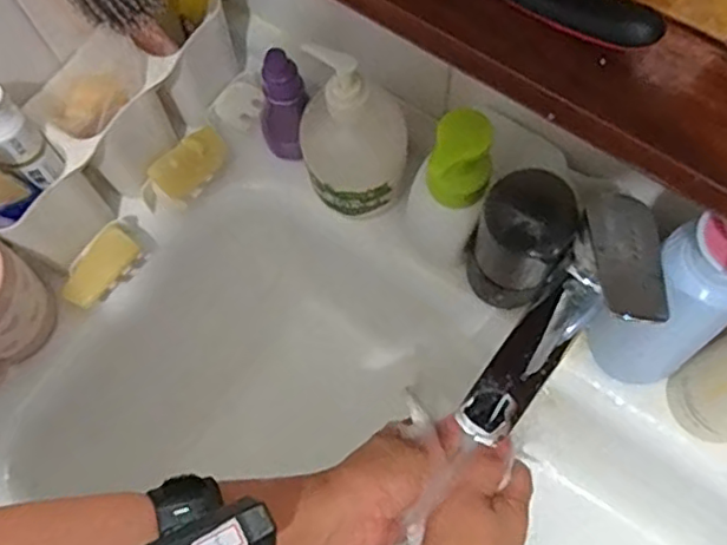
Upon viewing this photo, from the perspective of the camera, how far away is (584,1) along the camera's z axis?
0.893ft

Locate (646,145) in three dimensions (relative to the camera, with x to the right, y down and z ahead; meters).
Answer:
(0.107, -0.048, 0.268)

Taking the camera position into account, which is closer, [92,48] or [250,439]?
[92,48]

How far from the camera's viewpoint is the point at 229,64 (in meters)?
0.613

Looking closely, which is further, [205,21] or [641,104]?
[205,21]

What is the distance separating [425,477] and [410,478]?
0.42 inches

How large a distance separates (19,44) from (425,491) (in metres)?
0.414

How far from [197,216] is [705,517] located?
49.3cm

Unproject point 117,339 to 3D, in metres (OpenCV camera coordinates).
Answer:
(-0.213, 0.058, 0.613)

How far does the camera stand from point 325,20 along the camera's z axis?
1.819ft

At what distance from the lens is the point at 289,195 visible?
0.627 meters

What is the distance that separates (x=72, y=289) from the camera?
0.561 m

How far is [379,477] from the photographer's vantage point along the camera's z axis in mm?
438

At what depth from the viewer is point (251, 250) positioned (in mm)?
642

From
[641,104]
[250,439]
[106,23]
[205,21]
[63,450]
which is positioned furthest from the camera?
[250,439]

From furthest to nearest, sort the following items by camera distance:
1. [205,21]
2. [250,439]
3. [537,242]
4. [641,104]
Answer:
[250,439] > [205,21] > [537,242] > [641,104]

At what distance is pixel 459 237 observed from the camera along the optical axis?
52.4cm

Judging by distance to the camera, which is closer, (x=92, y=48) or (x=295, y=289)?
(x=92, y=48)

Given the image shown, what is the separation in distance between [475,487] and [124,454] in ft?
1.111

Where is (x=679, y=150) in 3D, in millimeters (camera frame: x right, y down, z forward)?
(118, -46, 265)

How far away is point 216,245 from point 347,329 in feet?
0.499

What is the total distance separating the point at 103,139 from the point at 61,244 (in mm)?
99

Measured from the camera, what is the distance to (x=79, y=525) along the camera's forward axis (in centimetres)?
35.8
